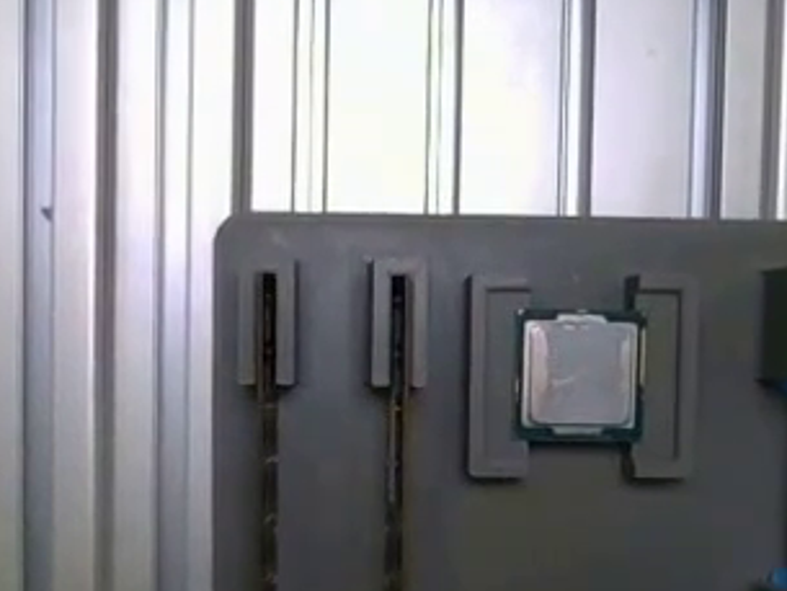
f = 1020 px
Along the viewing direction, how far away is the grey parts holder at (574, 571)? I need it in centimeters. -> 29.8 cm, roughly.
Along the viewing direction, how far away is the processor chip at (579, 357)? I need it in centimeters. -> 28.4 cm, roughly.
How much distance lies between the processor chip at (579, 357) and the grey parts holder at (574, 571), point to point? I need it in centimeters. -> They're about 6.3 cm apart.
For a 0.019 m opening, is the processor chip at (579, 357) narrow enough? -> Nope
